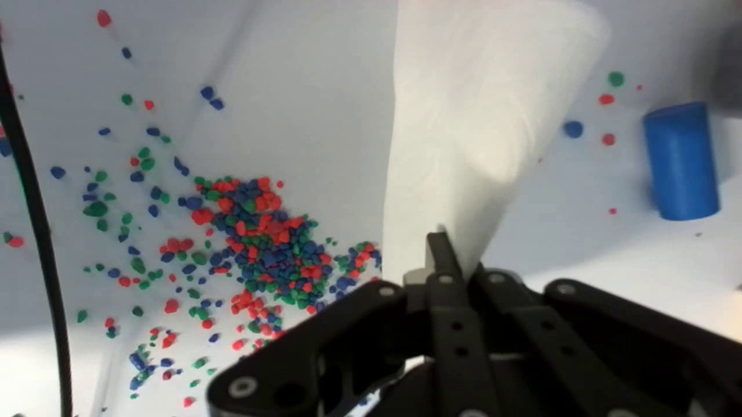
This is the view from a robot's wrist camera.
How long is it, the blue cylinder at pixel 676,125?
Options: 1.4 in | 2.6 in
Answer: 2.6 in
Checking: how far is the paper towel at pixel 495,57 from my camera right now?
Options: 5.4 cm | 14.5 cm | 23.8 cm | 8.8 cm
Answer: 14.5 cm
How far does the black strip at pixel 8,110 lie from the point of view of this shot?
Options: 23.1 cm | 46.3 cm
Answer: 23.1 cm
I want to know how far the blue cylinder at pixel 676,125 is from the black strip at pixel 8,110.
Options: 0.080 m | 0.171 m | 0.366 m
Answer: 0.366 m
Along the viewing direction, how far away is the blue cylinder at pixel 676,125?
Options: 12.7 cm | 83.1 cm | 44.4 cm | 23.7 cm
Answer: 23.7 cm
